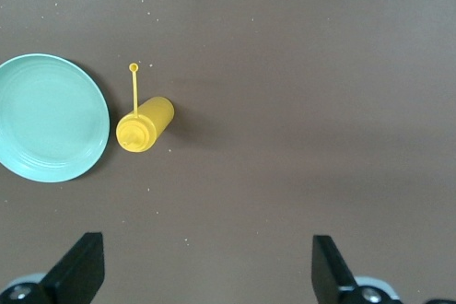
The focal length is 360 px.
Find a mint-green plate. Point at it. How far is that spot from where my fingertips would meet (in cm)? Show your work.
Where the fingertips would meet: at (211, 242), depth ≈ 16.4 cm
Mint-green plate: at (42, 111), depth ≈ 55.1 cm
Ahead = object depth - fingertip depth = 55.1 - 16.4 = 38.7 cm
Right of the fingertips ≈ -28.7 cm
Down from the fingertips ≈ -6.1 cm
Straight-line distance = √(ahead² + right² + down²) = √(38.7² + (-28.7)² + (-6.1)²) = 48.6 cm
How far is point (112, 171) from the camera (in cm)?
57.6
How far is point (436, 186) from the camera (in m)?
0.59
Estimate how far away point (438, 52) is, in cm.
54.5
